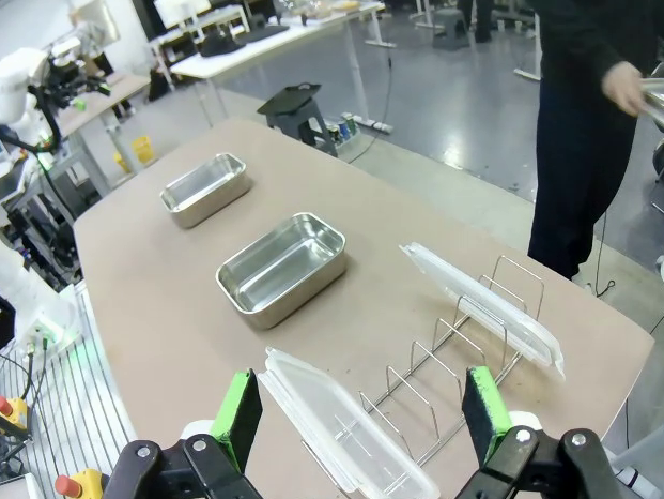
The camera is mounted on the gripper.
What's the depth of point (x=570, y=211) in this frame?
80 cm
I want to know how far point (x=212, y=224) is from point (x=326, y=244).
28 cm
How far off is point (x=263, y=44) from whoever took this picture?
173 cm
